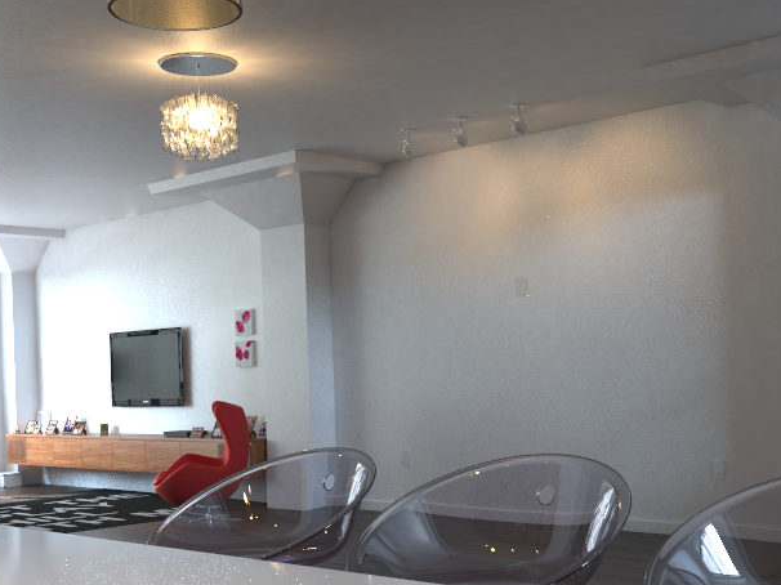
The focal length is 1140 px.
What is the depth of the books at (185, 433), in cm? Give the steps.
Endpoints: (163, 433), (207, 432)
Actual size ~ 44.7 cm
Apparent size = sqrt((207 - 163)**2 + (433 - 432)**2) = 44 px
Depth = focal length * actual size / apparent size = 1140 * 44.7 / 44 = 1158.1 cm
